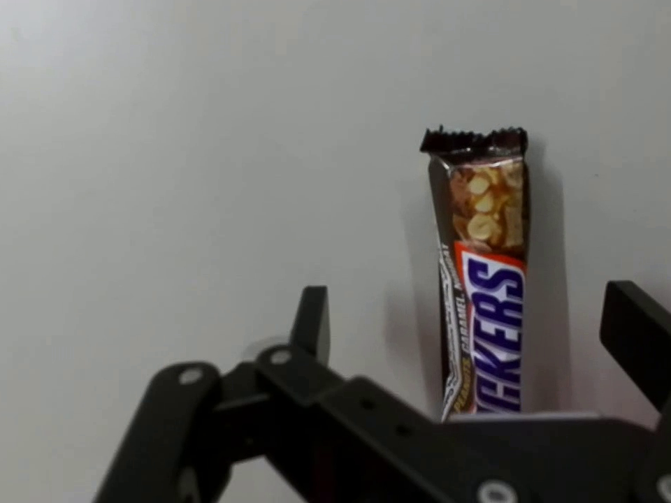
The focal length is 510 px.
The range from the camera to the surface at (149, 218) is 18.7 centimeters.
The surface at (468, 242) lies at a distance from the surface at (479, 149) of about 2.9 centimeters.
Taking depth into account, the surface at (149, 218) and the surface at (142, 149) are 2.4 centimeters apart.
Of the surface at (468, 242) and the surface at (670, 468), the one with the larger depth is the surface at (468, 242).
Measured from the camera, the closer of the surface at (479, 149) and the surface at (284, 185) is the surface at (479, 149).
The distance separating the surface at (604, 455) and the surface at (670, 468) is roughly 1.3 centimeters.
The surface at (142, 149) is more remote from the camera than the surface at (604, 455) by 10.0 centimeters.
